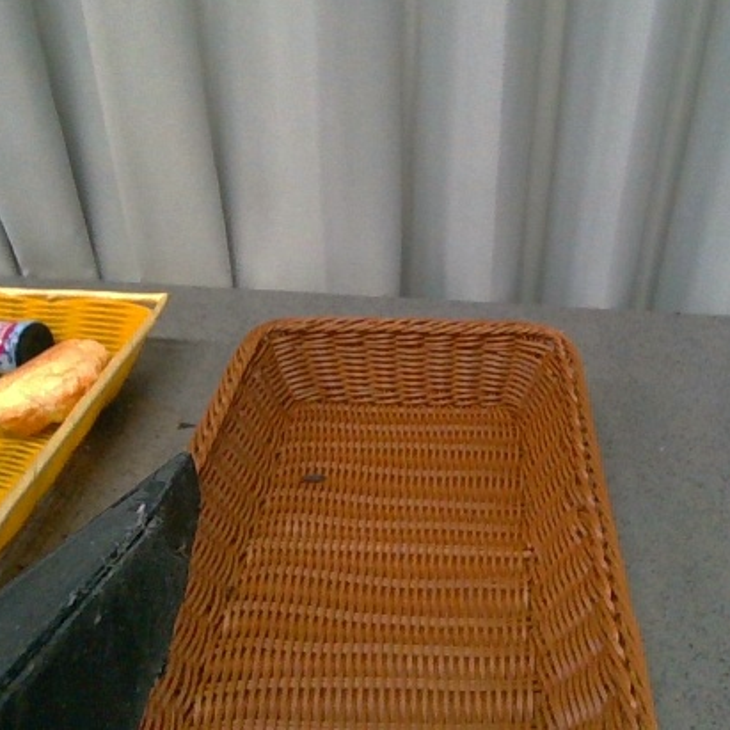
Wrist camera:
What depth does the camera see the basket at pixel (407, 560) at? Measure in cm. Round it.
41

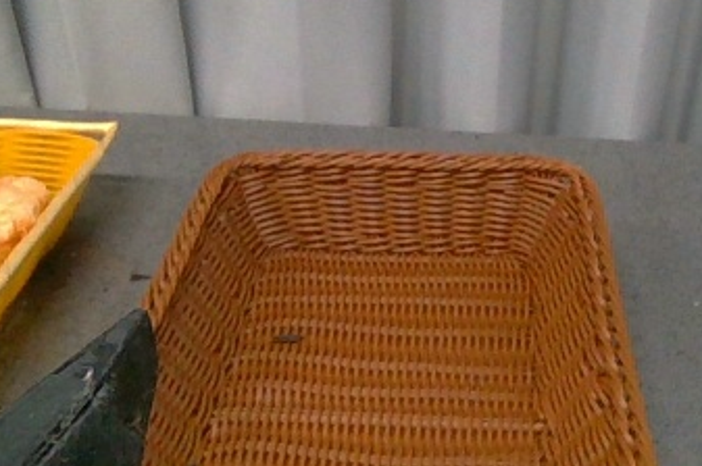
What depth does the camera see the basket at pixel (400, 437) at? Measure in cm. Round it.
41

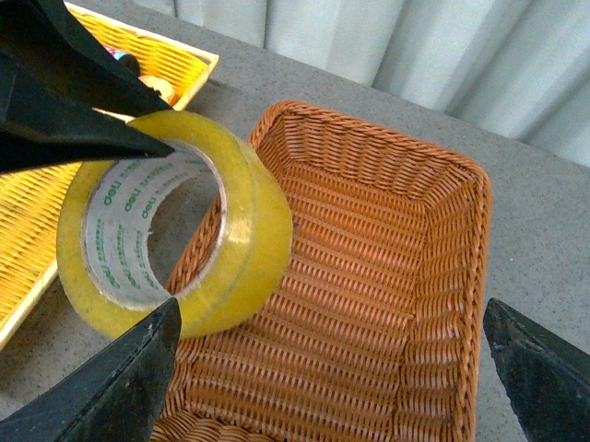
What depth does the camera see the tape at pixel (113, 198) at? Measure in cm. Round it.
19

